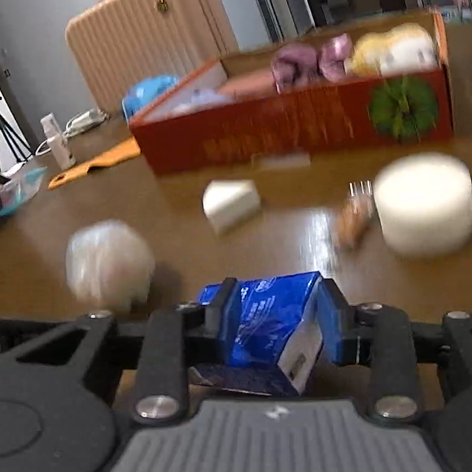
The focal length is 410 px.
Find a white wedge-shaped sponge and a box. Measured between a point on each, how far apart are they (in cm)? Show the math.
White wedge-shaped sponge: at (227, 201), depth ≈ 30.9 cm
Box: at (318, 117), depth ≈ 33.3 cm
Offset in the image plane ≈ 10.0 cm
Depth offset = 33.3 - 30.9 = 2.4 cm
Distance = sqrt(offset in the image plane^2 + depth offset^2) = sqrt(10.0^2 + 2.4^2) = 10.3 cm
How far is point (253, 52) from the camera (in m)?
0.55
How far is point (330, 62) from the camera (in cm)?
48.3
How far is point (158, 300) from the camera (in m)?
0.27
